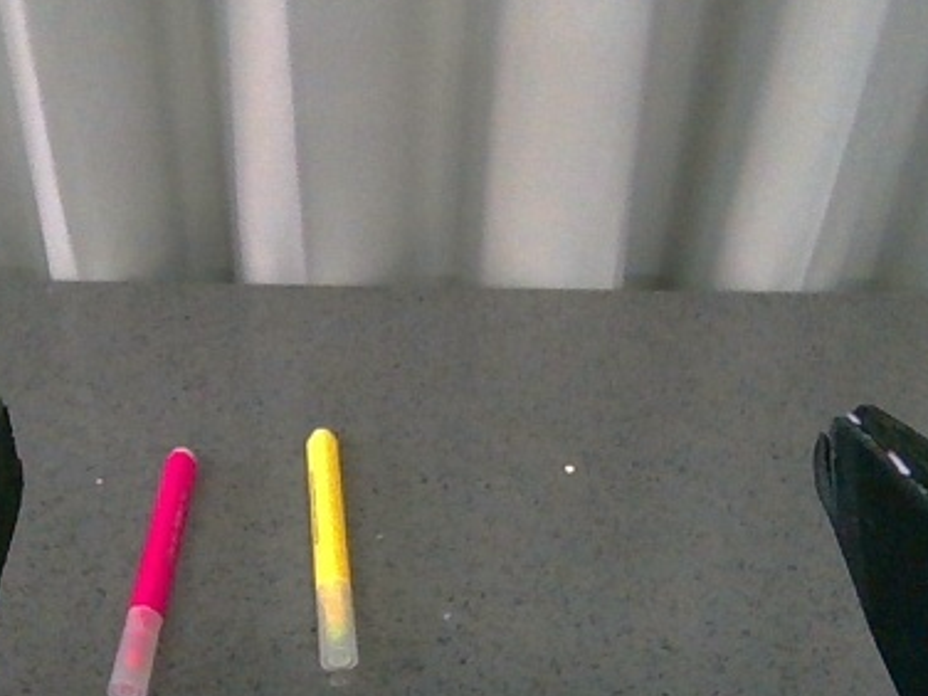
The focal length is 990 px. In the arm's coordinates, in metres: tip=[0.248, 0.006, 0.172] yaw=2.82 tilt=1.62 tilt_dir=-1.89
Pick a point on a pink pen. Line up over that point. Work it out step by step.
Pink pen: at (156, 573)
Where the gripper would land: below the image
Gap right in the image: about -0.090 m
Gap up in the image: about 0.232 m
Image right, in the arm's axes = (cos(yaw), sin(yaw)) = (cos(2.82), sin(2.82)) = (-0.949, 0.316)
Image up, in the arm's axes = (-sin(yaw), cos(yaw)) = (-0.316, -0.949)
Move = gap right * image right + gap up * image up = -0.090 * (-0.949, 0.316) + 0.232 * (-0.316, -0.949) = (0.012, -0.249) m
Target = tip + move = (0.248, 0.006) + (0.012, -0.249) = (0.260, -0.243) m
Length of the move = sqrt(0.012^2 + (-0.249)^2) = 0.249 m
Lined up before moving (within 0.02 m)? 0.249 >= 0.02, so no
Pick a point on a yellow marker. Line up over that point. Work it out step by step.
Yellow marker: at (331, 549)
Where the gripper would land: below the image
Gap right in the image: about -0.013 m
Gap up in the image: about 0.248 m
Image right, in the arm's axes = (cos(yaw), sin(yaw)) = (cos(2.82), sin(2.82)) = (-0.949, 0.316)
Image up, in the arm's axes = (-sin(yaw), cos(yaw)) = (-0.316, -0.949)
Move = gap right * image right + gap up * image up = -0.013 * (-0.949, 0.316) + 0.248 * (-0.316, -0.949) = (-0.066, -0.239) m
Target = tip + move = (0.248, 0.006) + (-0.066, -0.239) = (0.182, -0.233) m
Length of the move = sqrt((-0.066)^2 + (-0.239)^2) = 0.248 m
Lined up before moving (within 0.02 m)? 0.248 >= 0.02, so no
